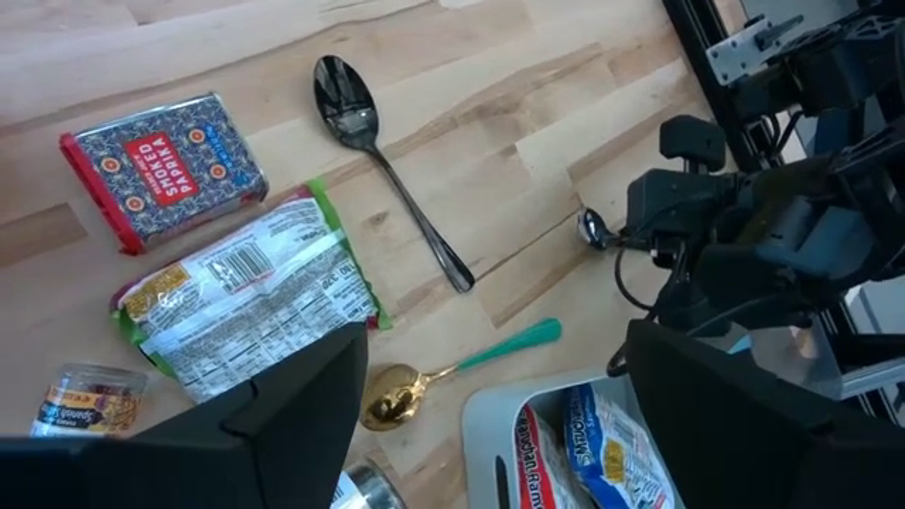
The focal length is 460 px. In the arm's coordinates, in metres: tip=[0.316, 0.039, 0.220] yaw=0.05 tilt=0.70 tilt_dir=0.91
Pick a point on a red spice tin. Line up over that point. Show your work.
Red spice tin: pixel (163, 157)
Going straight down, the gripper lands at: (308, 335)
Gap right in the picture ≈ -0.090 m
Gap up in the picture ≈ 0.097 m
Picture right, in the arm's axes = (cos(yaw), sin(yaw)) = (cos(0.05), sin(0.05)) = (0.999, 0.050)
Picture up, in the arm's axes = (-sin(yaw), cos(yaw)) = (-0.050, 0.999)
Move = gap right × picture right + gap up × picture up = -0.090 × (0.999, 0.050) + 0.097 × (-0.050, 0.999) = (-0.095, 0.092) m
New position = tip + move = (0.316, 0.039) + (-0.095, 0.092) = (0.221, 0.131) m
Distance to move = √((-0.095)² + 0.092²) = 0.132 m
Lined up before moving (within 0.02 m)? 0.132 ≥ 0.02, so no
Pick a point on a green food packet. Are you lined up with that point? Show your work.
Green food packet: pixel (248, 299)
Going straight down, the gripper lands at: (308, 335)
Gap right in the picture ≈ -0.042 m
Gap up in the picture ≈ 0.021 m
Picture right, in the arm's axes = (cos(yaw), sin(yaw)) = (cos(0.05), sin(0.05)) = (0.999, 0.050)
Picture up, in the arm's axes = (-sin(yaw), cos(yaw)) = (-0.050, 0.999)
Move = gap right × picture right + gap up × picture up = -0.042 × (0.999, 0.050) + 0.021 × (-0.050, 0.999) = (-0.043, 0.019) m
New position = tip + move = (0.316, 0.039) + (-0.043, 0.019) = (0.273, 0.058) m
Distance to move = √((-0.043)² + 0.019²) = 0.047 m
Lined up (within 0.02 m)? 0.047 ≥ 0.02, so no
